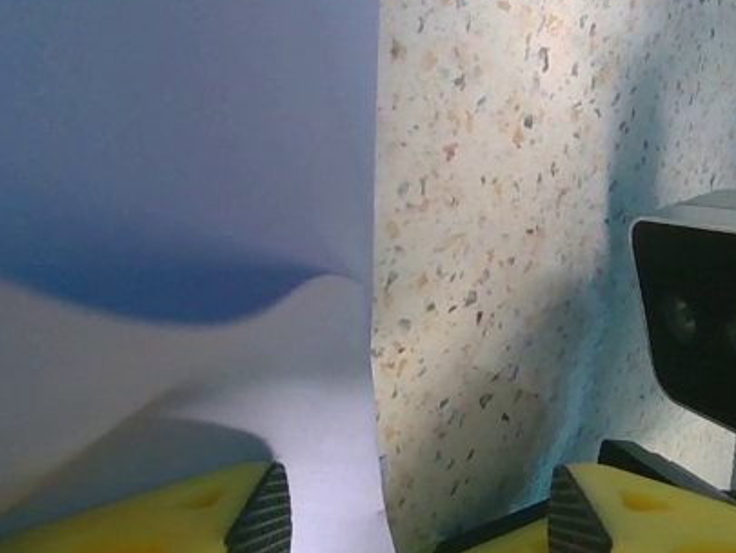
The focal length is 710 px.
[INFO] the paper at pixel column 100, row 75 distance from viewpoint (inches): 2.5
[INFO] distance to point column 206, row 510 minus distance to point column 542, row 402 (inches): -3.3
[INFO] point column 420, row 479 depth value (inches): 5.2
